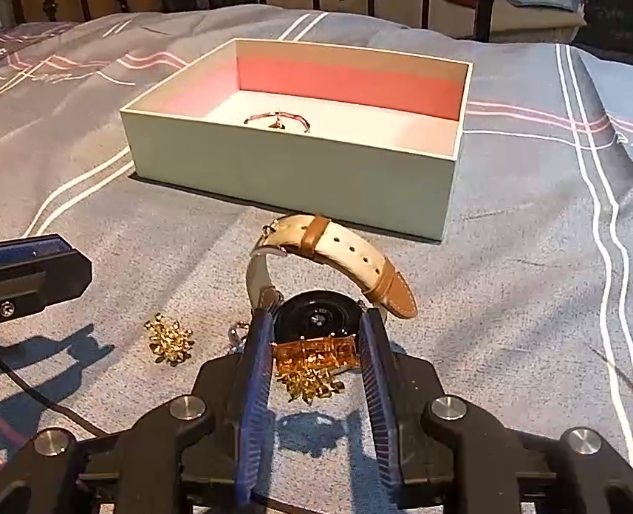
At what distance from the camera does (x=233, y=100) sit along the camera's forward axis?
14.42 inches

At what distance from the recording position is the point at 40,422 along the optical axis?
0.472ft

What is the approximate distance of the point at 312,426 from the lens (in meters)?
0.15

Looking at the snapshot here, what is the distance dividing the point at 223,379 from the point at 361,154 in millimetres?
148

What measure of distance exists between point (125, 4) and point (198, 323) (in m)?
0.97

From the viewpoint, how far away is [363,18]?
50.5 cm

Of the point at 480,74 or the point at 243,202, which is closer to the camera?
the point at 243,202

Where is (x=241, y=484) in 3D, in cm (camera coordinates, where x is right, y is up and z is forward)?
(-1.2, -3.7, 6.7)

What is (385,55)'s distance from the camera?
317 millimetres

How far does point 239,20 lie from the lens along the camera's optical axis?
50.2 cm

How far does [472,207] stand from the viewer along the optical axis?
0.25 metres

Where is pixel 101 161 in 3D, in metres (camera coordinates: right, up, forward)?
(-0.150, 0.064, 0.287)

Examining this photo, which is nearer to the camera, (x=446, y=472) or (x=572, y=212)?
(x=446, y=472)

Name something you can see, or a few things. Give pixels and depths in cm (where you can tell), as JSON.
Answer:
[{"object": "open box", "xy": [292, 170], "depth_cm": 23.3}, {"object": "thin bracelet", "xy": [278, 120]}, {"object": "watch", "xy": [353, 252], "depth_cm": 15.1}, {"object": "gold earring", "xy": [168, 340], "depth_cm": 17.6}]

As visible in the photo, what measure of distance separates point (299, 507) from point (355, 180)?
0.503 ft

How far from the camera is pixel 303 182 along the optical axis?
23.5 centimetres

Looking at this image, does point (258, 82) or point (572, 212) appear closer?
point (572, 212)

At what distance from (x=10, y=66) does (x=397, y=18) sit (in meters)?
1.09
